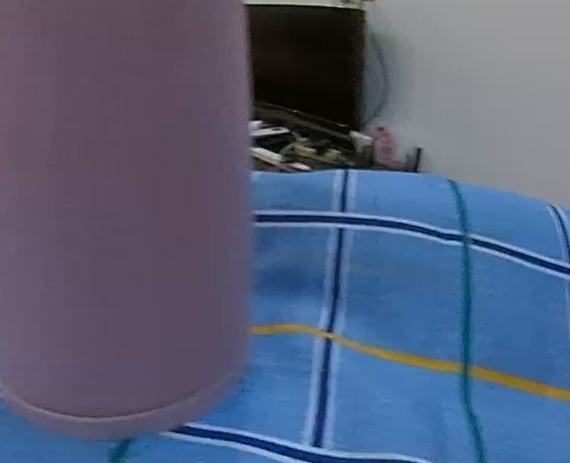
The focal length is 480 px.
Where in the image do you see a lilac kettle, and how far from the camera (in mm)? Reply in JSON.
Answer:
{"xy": [90, 142], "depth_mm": 135}

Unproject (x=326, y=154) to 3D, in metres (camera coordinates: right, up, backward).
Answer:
(0.146, 0.262, -1.613)

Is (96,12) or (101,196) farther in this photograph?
(101,196)

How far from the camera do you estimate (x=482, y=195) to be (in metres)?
0.304

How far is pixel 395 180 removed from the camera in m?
0.309

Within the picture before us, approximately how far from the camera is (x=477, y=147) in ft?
4.773

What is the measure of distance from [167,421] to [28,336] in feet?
0.221

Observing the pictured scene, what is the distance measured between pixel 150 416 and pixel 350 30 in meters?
1.611

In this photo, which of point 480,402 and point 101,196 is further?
point 480,402

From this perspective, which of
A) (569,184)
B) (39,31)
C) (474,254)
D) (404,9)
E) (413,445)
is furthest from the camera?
(404,9)

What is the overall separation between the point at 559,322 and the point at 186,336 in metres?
0.216

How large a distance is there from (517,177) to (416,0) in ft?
2.144

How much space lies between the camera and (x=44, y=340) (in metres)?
0.157

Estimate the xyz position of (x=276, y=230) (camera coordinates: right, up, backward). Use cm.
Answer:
(-0.5, 0.1, -29.4)

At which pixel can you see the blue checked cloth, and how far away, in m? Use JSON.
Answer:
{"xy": [380, 297], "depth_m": 0.262}

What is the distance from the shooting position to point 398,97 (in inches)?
64.75

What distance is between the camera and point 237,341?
208 millimetres

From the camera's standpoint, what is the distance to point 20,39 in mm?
117

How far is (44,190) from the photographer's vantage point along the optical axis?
0.448ft
